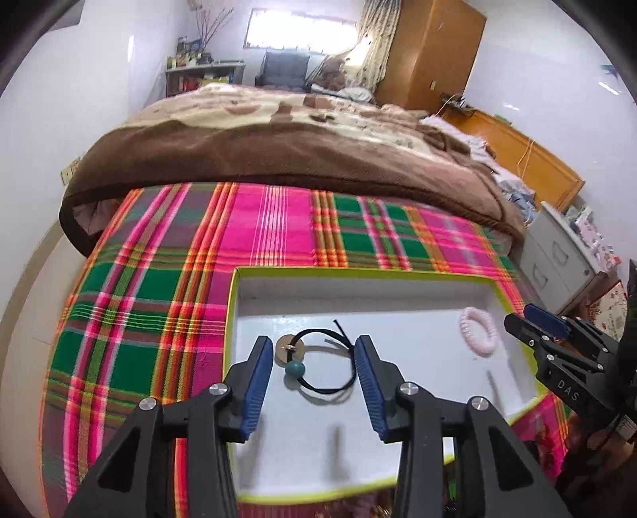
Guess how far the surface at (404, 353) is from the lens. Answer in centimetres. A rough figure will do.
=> I'd say 19cm.
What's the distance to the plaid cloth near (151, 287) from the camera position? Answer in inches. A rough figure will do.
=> 7in.
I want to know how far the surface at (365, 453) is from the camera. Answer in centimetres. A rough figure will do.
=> 13cm or so.
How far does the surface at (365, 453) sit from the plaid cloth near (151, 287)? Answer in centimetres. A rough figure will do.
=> About 21cm apart.
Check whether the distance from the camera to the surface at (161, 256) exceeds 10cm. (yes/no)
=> yes
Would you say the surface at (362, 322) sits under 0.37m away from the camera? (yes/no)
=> yes
